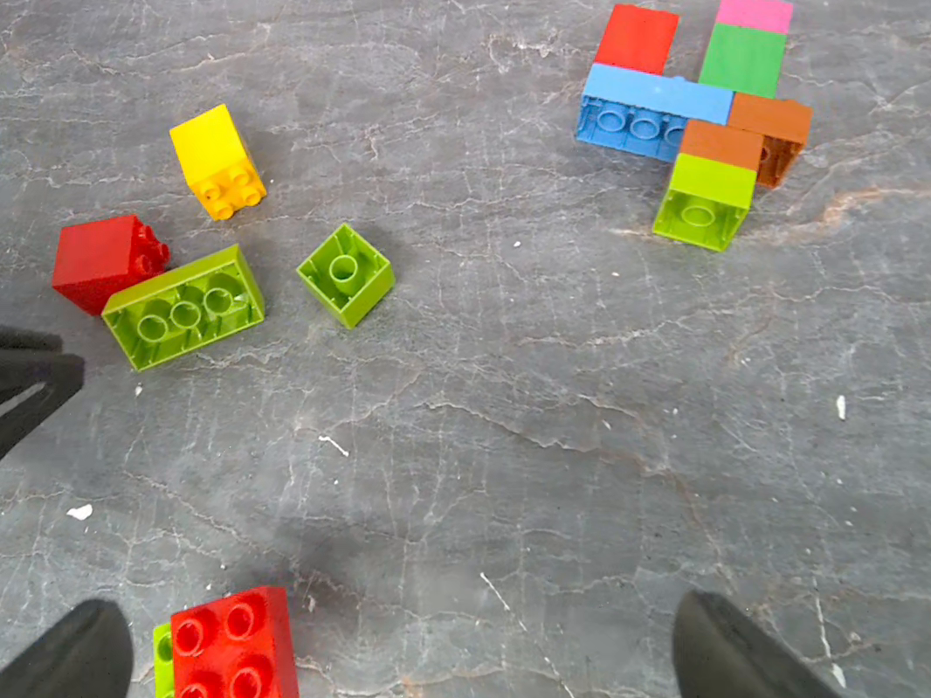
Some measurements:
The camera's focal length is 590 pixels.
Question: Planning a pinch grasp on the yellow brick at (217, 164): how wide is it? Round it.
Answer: 3 centimeters.

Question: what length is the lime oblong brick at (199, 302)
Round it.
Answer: 7 centimeters.

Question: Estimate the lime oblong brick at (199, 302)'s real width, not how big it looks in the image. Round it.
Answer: 4 centimeters.

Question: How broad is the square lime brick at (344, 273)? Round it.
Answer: 4 centimeters.

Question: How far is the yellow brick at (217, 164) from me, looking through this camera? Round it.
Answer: 29 centimeters.

